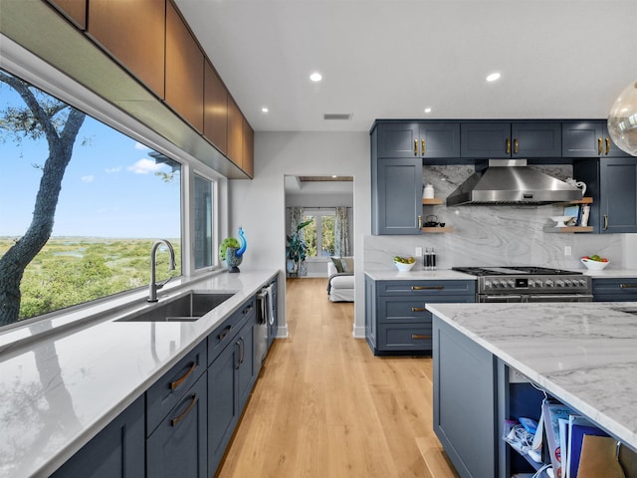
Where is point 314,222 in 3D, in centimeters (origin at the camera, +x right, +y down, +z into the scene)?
(-14, -51, 960)

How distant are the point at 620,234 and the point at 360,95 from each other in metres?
3.71

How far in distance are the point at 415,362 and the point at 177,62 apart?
10.4ft

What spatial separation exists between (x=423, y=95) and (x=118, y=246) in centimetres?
281

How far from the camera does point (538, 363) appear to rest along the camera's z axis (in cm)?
97

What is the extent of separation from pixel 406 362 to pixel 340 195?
267 inches

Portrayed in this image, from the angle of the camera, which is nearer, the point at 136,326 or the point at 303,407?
the point at 136,326

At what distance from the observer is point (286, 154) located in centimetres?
391

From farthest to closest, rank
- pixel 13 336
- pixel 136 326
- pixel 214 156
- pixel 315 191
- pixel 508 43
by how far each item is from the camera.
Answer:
1. pixel 315 191
2. pixel 214 156
3. pixel 508 43
4. pixel 136 326
5. pixel 13 336

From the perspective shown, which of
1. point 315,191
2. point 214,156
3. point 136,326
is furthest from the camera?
point 315,191

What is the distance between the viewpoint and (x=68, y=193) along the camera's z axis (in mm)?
1613

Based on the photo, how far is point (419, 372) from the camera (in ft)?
9.48

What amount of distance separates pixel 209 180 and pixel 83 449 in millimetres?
3321

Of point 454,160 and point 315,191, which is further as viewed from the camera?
point 315,191

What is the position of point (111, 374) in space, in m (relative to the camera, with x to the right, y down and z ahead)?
(-0.60, 0.40, 0.90)

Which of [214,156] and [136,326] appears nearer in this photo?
[136,326]

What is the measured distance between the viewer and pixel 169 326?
1.42 m

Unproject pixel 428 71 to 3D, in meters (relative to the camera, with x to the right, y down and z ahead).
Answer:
(0.88, -1.34, 2.46)

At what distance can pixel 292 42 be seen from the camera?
81.9 inches

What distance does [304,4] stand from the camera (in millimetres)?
1749

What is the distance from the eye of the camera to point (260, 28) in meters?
1.94

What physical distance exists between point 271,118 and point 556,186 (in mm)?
3184

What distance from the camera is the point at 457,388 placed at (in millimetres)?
1541
